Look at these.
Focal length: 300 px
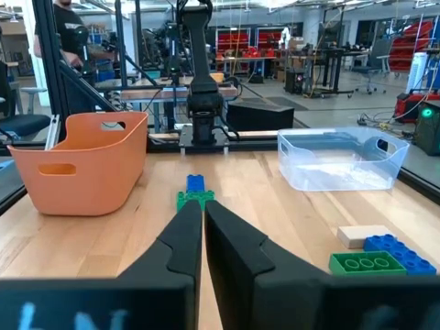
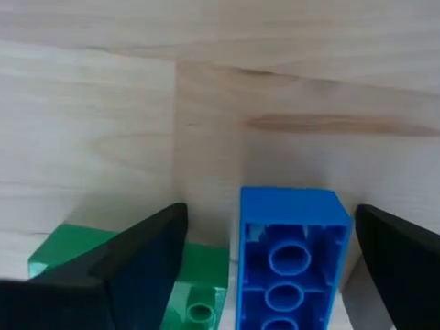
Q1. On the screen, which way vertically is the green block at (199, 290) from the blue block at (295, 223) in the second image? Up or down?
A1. down

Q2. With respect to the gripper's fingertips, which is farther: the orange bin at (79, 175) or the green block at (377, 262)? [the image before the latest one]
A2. orange bin

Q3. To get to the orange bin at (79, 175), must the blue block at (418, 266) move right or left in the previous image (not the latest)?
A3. left

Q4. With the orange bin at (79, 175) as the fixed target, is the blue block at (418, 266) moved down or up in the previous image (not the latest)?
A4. up

